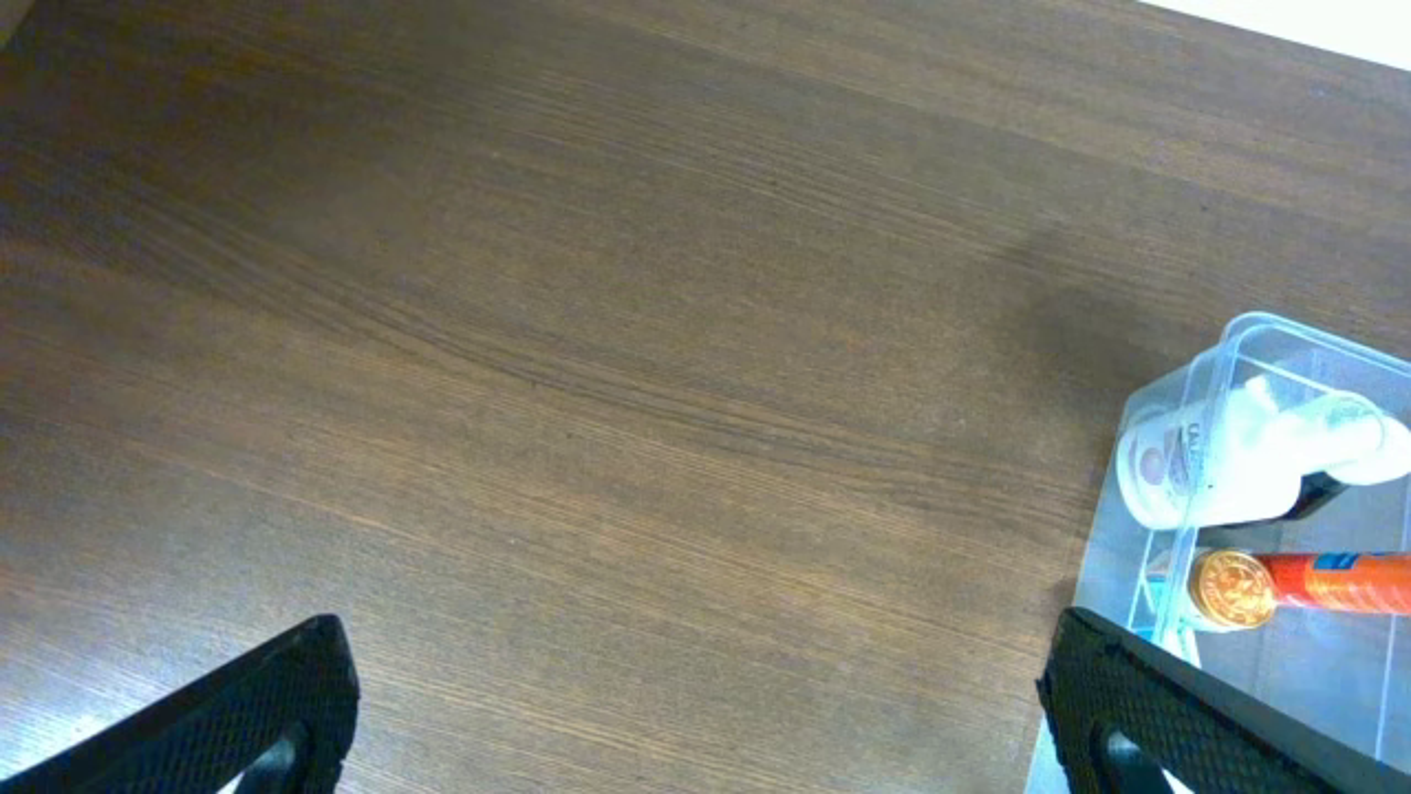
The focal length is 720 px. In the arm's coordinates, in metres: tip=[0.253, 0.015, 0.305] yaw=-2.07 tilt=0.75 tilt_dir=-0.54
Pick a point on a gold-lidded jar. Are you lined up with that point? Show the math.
Gold-lidded jar: at (1231, 583)
Where the gripper would land, going straight down: (680, 622)
Offset right in the picture ≈ 0.283 m
Offset up in the picture ≈ 0.022 m
Picture right, in the arm's axes = (cos(yaw), sin(yaw)) = (cos(-2.07), sin(-2.07)) = (-0.479, -0.878)
Picture up, in the arm's axes = (-sin(yaw), cos(yaw)) = (0.878, -0.479)
Move = offset right · picture right + offset up · picture up = 0.283 · (-0.479, -0.878) + 0.022 · (0.878, -0.479) = (-0.116, -0.259) m
Goal = tip + move = (0.253, 0.015) + (-0.116, -0.259) = (0.137, -0.244) m
Distance to move = √((-0.116)² + (-0.259)²) = 0.284 m
Lined up (within 0.02 m)? 0.284 ≥ 0.02, so no
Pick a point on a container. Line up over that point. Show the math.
Container: at (1275, 420)
Where the gripper would land, going straight down: (680, 622)
Offset right in the picture ≈ 0.271 m
Offset up in the picture ≈ 0.093 m
Picture right, in the arm's axes = (cos(yaw), sin(yaw)) = (cos(-2.07), sin(-2.07)) = (-0.479, -0.878)
Picture up, in the arm's axes = (-sin(yaw), cos(yaw)) = (0.878, -0.479)
Move = offset right · picture right + offset up · picture up = 0.271 · (-0.479, -0.878) + 0.093 · (0.878, -0.479) = (-0.048, -0.282) m
Goal = tip + move = (0.253, 0.015) + (-0.048, -0.282) = (0.205, -0.267) m
Distance to move = √((-0.048)² + (-0.282)²) = 0.286 m
Already lined up (within 0.02 m)? 0.286 ≥ 0.02, so no
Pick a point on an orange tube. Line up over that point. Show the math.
Orange tube: at (1345, 583)
Where the gripper would land, going straight down: (680, 622)
Offset right in the picture ≈ 0.311 m
Offset up in the picture ≈ 0.021 m
Picture right, in the arm's axes = (cos(yaw), sin(yaw)) = (cos(-2.07), sin(-2.07)) = (-0.479, -0.878)
Picture up, in the arm's axes = (-sin(yaw), cos(yaw)) = (0.878, -0.479)
Move = offset right · picture right + offset up · picture up = 0.311 · (-0.479, -0.878) + 0.021 · (0.878, -0.479) = (-0.131, -0.283) m
Goal = tip + move = (0.253, 0.015) + (-0.131, -0.283) = (0.122, -0.268) m
Distance to move = √((-0.131)² + (-0.283)²) = 0.312 m
Already lined up (within 0.02 m)? 0.312 ≥ 0.02, so no
